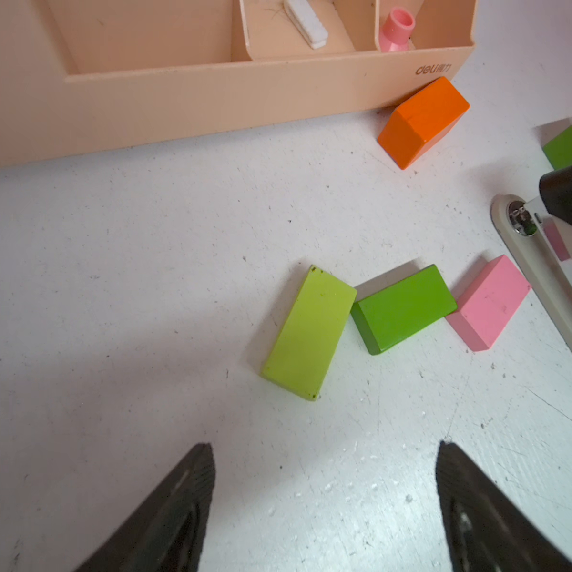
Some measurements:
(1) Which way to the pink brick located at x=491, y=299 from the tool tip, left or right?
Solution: right
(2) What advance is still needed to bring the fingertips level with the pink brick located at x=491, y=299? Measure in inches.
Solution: Something like 4.4 in.
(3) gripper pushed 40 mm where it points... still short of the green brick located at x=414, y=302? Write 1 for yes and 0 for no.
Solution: 1
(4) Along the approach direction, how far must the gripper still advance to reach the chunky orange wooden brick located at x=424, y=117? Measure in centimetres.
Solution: About 16.9 cm, forward only.
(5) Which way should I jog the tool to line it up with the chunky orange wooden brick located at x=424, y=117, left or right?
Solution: I'd say right.
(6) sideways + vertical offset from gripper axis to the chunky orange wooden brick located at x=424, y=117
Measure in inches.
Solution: Move 2.6 in right and 3.3 in up.
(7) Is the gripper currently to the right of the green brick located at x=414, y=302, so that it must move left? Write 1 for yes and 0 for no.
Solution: 0
